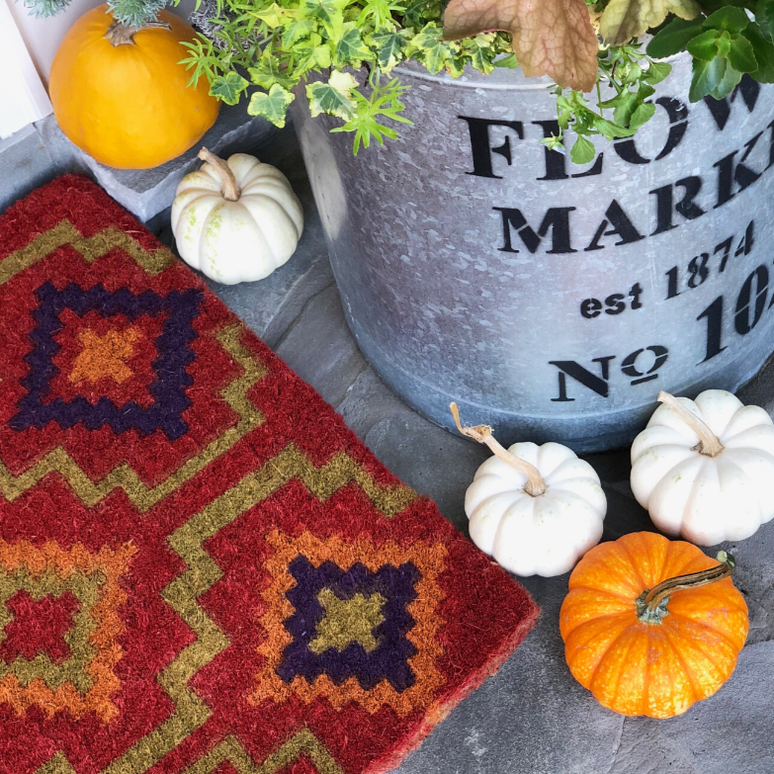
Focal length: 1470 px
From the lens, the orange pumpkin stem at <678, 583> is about 84.0cm away.
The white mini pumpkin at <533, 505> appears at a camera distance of 91.9cm.
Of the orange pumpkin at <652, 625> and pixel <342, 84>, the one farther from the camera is the orange pumpkin at <652, 625>.
